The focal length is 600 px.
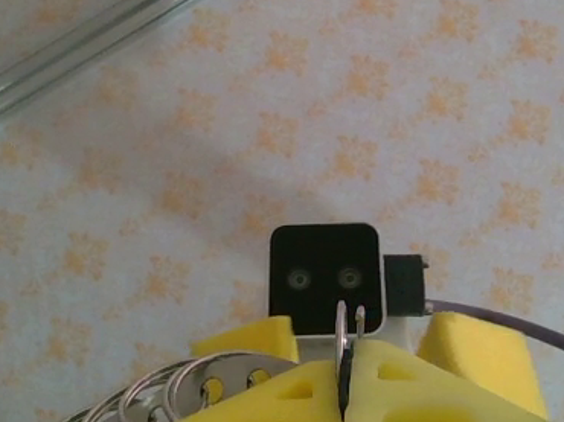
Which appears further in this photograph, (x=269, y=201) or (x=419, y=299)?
(x=269, y=201)

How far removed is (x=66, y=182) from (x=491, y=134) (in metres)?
0.48

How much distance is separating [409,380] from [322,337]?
0.14m

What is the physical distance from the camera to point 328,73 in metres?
0.67

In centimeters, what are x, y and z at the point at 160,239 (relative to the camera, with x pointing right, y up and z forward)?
(-13.1, -3.0, 67.7)

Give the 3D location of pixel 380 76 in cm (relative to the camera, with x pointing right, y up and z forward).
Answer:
(11.1, 15.1, 66.0)

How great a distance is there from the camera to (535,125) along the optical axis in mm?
644

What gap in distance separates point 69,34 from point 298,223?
0.32 m

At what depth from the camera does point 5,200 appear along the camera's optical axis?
69.1cm

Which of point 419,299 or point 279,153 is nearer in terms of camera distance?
point 419,299

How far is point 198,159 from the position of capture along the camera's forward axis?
2.214 feet

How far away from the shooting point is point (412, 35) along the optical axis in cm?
65.8

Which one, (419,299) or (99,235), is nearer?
(419,299)

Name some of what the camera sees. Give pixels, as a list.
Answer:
- keyring (342,326)

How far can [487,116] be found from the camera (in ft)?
2.13

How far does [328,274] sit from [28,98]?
1.854ft

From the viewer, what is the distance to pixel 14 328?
2.254ft

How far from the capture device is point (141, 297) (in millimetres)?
677
